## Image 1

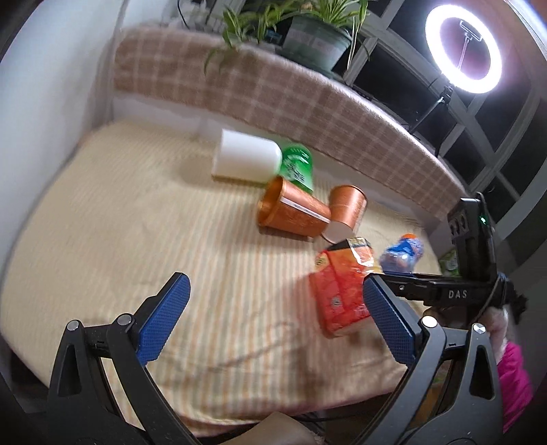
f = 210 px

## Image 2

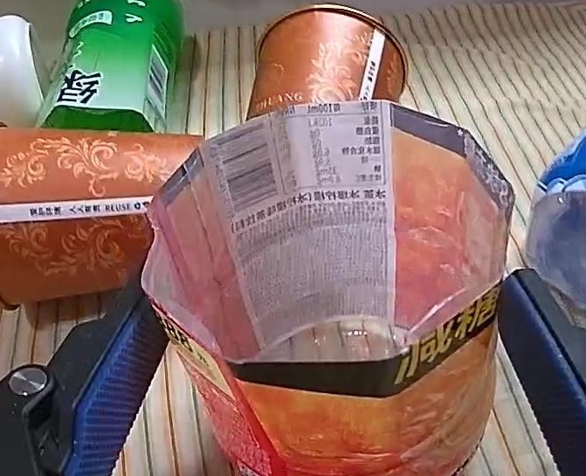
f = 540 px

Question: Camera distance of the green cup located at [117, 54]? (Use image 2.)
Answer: 22.2 cm

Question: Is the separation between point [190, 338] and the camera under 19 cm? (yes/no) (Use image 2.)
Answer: yes

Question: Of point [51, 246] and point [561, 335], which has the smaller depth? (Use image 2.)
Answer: point [561, 335]

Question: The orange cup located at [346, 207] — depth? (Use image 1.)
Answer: 31.4 cm

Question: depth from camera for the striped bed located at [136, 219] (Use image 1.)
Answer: 21.9 cm

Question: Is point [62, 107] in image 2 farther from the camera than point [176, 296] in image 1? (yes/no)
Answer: yes

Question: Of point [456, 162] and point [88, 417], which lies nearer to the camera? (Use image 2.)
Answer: point [88, 417]

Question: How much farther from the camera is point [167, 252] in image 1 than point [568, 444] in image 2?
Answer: 13.7 cm

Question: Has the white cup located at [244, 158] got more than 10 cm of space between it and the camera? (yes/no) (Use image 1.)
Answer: yes

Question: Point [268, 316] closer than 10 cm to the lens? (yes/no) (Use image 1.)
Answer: no

